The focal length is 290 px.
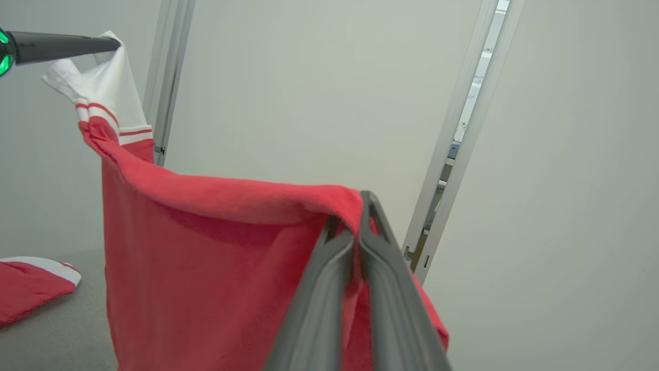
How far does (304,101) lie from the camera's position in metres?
0.872

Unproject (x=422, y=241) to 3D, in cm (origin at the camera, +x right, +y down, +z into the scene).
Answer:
(24.6, 15.0, 75.2)

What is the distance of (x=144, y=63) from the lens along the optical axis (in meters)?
1.003

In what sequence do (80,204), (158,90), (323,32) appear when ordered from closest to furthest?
1. (323,32)
2. (80,204)
3. (158,90)

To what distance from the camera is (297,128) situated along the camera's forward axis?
2.906ft

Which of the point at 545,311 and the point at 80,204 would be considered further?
the point at 80,204

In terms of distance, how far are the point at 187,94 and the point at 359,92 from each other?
655mm

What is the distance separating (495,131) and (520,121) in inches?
2.24

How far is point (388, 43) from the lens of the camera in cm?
76.1

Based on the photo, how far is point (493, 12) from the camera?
25.88 inches

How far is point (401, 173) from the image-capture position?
2.510ft

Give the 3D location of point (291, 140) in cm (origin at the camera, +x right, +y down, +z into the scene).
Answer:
(-11.6, -13.8, 89.7)

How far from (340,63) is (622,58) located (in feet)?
2.152

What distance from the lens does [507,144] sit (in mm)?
651

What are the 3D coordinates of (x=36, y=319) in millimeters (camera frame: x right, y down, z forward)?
(-416, 190, 413)

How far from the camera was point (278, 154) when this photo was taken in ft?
3.014

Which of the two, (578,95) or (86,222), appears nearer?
(578,95)

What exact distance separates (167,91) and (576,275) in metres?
1.351

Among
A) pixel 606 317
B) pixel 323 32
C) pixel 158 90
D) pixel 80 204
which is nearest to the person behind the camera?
pixel 606 317

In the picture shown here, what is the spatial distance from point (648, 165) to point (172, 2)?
1.392m

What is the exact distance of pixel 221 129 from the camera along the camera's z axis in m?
1.004

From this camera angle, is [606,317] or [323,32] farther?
[323,32]

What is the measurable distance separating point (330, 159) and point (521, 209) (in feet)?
1.655
